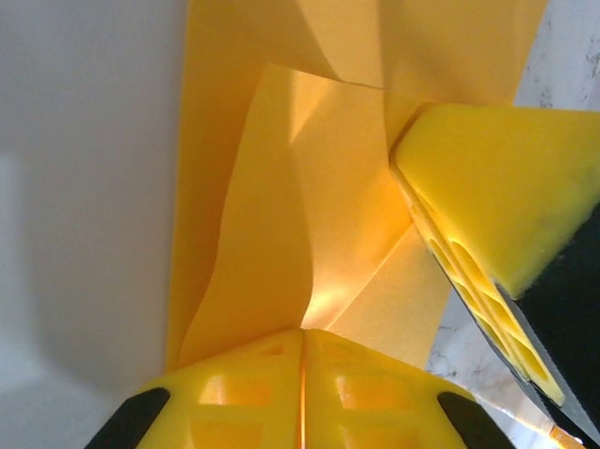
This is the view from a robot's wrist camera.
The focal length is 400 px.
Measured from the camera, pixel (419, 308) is 126 mm away.
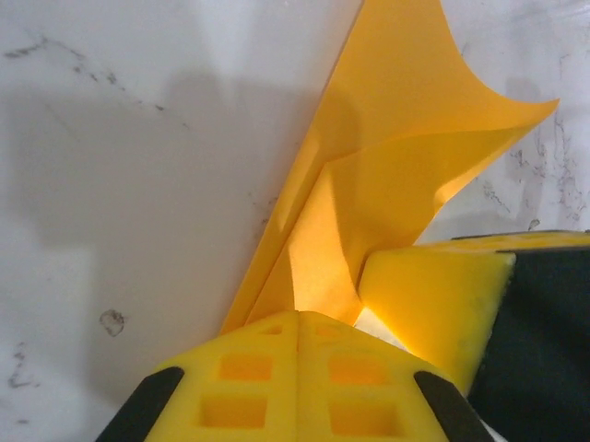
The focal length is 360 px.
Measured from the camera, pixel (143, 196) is 68 mm away.
